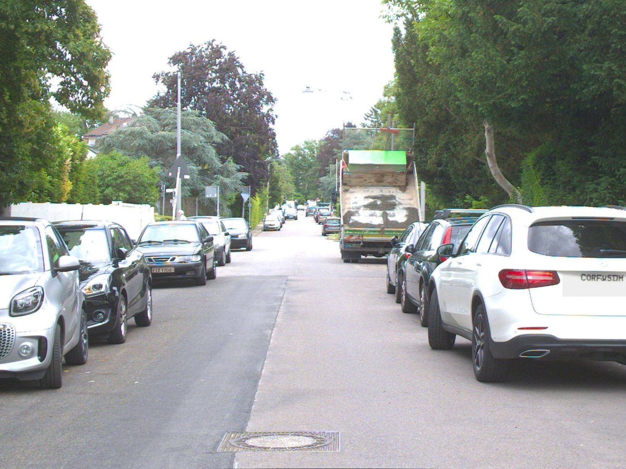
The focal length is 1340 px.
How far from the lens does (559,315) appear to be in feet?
37.8

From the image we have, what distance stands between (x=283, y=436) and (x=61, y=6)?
11.4 meters

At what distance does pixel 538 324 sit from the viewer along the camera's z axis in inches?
453

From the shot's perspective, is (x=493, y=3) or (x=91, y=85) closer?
(x=91, y=85)

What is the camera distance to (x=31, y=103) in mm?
20466

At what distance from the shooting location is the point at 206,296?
2528cm

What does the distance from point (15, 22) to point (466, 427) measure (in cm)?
1138

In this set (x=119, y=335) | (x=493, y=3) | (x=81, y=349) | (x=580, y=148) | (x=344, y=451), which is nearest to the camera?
(x=344, y=451)

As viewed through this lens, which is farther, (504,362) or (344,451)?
(504,362)

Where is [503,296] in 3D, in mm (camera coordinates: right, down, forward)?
(1688, 544, 11848)

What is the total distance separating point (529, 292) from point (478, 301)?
1.50 meters

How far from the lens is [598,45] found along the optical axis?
26370 millimetres

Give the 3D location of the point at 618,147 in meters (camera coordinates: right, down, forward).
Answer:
(6.09, -1.73, 26.67)

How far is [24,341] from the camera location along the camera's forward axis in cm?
1163

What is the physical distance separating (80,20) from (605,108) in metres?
12.7

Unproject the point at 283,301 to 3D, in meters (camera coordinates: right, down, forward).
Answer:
(-0.51, 1.16, 23.41)

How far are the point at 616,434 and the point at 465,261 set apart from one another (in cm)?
492

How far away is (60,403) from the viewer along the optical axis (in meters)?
11.2

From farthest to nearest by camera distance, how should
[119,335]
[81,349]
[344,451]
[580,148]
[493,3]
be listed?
[580,148] → [493,3] → [119,335] → [81,349] → [344,451]

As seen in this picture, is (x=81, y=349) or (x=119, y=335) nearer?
(x=81, y=349)

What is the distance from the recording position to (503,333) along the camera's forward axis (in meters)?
11.8

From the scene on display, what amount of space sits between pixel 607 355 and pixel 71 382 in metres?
4.76

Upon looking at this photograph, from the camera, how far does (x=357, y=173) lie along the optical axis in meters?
43.5
